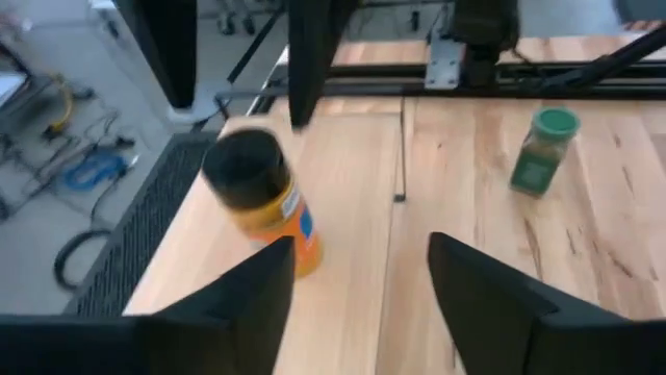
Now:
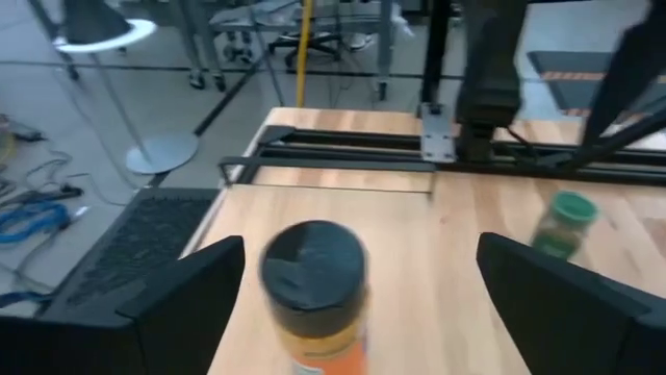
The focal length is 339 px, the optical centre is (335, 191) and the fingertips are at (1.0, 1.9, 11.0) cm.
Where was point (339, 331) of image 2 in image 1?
[267, 205]
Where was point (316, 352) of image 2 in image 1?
[256, 224]
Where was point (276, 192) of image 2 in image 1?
[267, 122]
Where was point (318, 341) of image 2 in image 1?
[255, 212]
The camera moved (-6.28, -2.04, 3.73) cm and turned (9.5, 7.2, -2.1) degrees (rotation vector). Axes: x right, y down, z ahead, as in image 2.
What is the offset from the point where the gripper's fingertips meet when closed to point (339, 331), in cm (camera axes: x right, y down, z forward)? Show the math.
Match in image 1: (267, 205)
Lens distortion: small
Without the rotation = (267, 205) rotated by (-9.5, -7.2, 2.1) degrees = (218, 260)
Shift in x = 218 − 339 = -121 px
Pixels from centre = 218 − 335 = -117 px
Depth = (focal length × move right − pixels from centre × move ahead) / shift = (339 × (-6.28) − (-117) × 3.73) / (-121) = (-2128.92 − (-436.41)) / (-121) = -1692.51 / (-121) = 14.0 cm
Right of the camera = (x − centre x) × depth / focal length = (339 − 335) × 14.0 / 339 = 0.2 cm
Down from the camera = (y − centre y) × depth / focal length = (331 − 191) × 14.0 / 339 = 5.8 cm
Offset = (right, down, depth) − fingertips = (0.2, 5.8, 14.0) − (1.0, 1.9, 11.0) = (-0.8, 3.9, 3.0) cm
Would closing now pinch that exact spot? no
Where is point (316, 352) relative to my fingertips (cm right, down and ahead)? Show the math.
Match in image 1: (256, 224)
Lens distortion: small
Without the rotation = (256, 224) rotated by (-9.5, -7.2, 2.1) degrees = (204, 281)
Shift in x = 204 − 316 = -112 px
Pixels from centre = 204 − 335 = -131 px
Depth = (focal length × move right − pixels from centre × move ahead) / shift = (339 × (-6.28) − (-131) × 3.73) / (-112) = (-2128.92 − (-488.63)) / (-112) = -1640.29 / (-112) = 14.6 cm
Right of the camera = (x − centre x) × depth / focal length = (316 − 335) × 14.6 / 339 = -0.8 cm
Down from the camera = (y − centre y) × depth / focal length = (352 − 191) × 14.6 / 339 = 6.9 cm
Offset = (right, down, depth) − fingertips = (-0.8, 6.9, 14.6) − (1.0, 1.9, 11.0) = (-1.8, 5.0, 3.6) cm
Would closing now pinch that exact spot? no
